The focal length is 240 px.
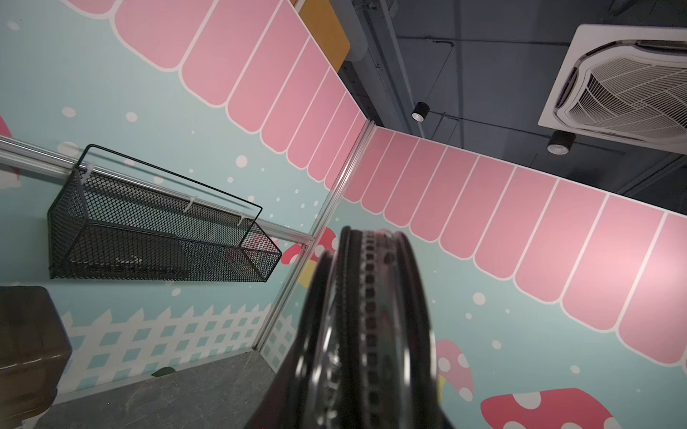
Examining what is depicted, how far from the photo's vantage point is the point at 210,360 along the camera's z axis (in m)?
0.760

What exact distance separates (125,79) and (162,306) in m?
0.486

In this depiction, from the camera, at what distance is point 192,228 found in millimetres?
564

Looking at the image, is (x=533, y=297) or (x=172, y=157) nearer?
(x=172, y=157)

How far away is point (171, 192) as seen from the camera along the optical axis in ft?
1.636

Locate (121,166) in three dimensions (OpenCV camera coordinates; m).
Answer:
(-0.415, -0.073, 0.443)

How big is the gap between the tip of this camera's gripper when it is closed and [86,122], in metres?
0.550

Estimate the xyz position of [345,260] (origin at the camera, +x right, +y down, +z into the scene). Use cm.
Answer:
(0.0, 1.5, 7.3)

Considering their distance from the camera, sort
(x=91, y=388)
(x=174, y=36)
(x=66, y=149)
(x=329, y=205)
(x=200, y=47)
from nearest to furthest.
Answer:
(x=66, y=149) < (x=174, y=36) < (x=200, y=47) < (x=91, y=388) < (x=329, y=205)

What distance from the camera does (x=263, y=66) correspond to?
0.589 m

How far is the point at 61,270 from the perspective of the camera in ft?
0.986

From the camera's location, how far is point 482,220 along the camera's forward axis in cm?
71.4

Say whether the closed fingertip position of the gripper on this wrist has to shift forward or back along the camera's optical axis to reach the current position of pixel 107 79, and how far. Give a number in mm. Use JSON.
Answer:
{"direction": "forward", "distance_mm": 298}

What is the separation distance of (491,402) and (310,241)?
69.6 cm

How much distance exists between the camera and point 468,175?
0.765m

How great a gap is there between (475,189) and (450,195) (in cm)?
7.2

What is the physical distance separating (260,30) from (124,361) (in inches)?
31.57

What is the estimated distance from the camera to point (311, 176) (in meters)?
0.861

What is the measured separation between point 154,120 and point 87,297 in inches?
14.00

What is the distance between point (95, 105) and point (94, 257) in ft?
0.804

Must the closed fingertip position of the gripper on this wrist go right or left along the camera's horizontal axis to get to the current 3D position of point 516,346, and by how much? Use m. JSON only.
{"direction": "right", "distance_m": 0.429}

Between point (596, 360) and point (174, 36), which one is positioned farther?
point (596, 360)

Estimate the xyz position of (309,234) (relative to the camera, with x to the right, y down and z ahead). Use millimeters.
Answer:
(-148, 97, 961)

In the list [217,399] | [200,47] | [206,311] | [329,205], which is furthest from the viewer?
[329,205]

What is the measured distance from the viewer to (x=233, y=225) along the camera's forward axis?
0.639 m

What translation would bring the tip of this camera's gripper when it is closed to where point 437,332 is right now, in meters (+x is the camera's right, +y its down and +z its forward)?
(0.262, 0.284, 0.595)

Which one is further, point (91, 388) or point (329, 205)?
point (329, 205)
